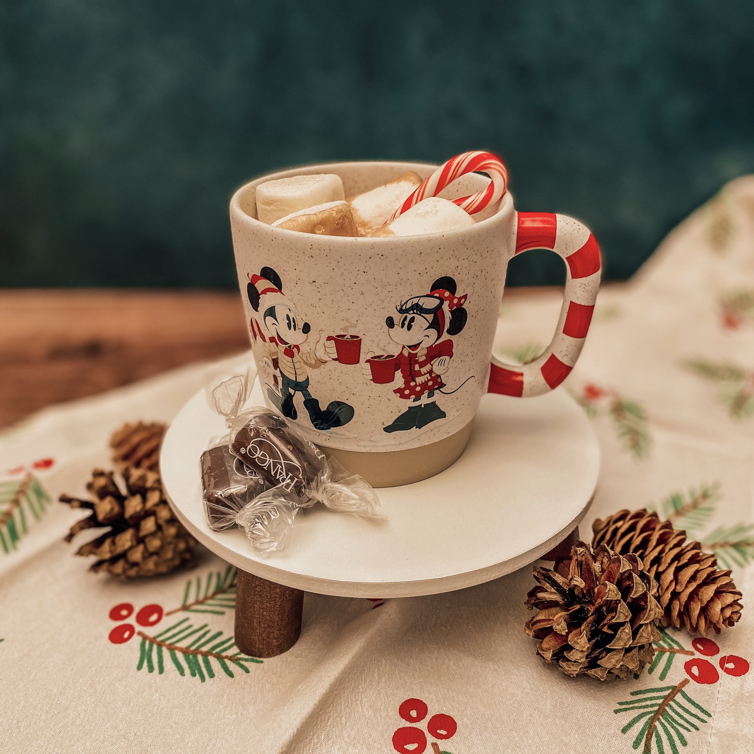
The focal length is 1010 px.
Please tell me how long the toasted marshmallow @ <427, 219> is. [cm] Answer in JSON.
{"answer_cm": 3.5}

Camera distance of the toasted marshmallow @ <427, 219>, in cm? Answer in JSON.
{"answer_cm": 36.0}

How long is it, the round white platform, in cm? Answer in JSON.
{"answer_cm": 14.9}

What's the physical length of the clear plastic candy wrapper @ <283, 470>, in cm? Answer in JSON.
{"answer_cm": 7.3}

